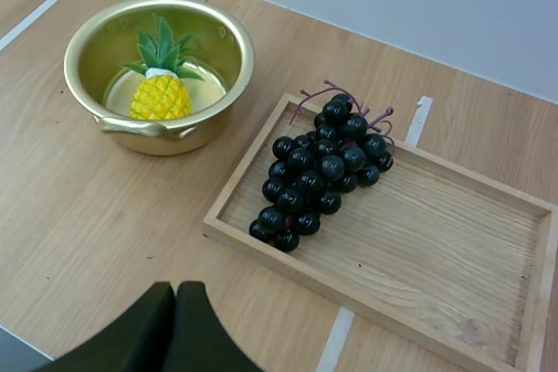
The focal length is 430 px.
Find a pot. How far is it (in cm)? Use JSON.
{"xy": [73, 64], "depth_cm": 37.3}
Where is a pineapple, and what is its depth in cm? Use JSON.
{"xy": [161, 94], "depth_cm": 37.2}
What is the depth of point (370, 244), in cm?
35.9
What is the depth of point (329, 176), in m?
0.337
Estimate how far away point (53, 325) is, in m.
0.329
